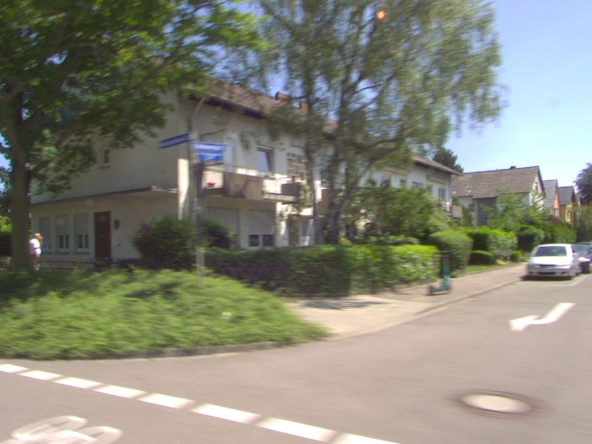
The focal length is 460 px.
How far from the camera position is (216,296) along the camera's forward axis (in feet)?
26.2

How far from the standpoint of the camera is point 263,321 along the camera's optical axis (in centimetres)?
778

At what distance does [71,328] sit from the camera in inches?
267

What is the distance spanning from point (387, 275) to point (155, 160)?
9.53 metres

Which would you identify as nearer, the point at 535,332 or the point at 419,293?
the point at 535,332

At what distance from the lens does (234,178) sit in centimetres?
1727

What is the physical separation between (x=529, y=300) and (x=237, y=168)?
11.4 meters

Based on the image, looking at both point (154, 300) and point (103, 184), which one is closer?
point (154, 300)

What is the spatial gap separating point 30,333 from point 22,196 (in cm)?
534

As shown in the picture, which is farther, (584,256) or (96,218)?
(584,256)

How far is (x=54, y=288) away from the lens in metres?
8.40

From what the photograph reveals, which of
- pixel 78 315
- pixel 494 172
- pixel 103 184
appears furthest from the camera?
pixel 494 172

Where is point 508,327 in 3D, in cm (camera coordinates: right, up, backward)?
(403, -195, -917)

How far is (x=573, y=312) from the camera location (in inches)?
436

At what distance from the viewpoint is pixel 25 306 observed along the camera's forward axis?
290 inches

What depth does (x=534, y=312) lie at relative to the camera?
36.3 ft

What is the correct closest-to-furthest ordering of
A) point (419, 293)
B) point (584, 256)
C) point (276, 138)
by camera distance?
point (276, 138) < point (419, 293) < point (584, 256)

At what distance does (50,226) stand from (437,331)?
20.5 meters

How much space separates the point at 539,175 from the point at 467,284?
5139 centimetres

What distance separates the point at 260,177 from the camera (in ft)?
62.9

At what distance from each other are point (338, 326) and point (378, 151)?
6.97 meters

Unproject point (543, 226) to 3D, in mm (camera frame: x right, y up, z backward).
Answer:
(20513, -422, -40705)

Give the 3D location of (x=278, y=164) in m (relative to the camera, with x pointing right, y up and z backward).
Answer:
(-0.86, 2.51, -21.36)
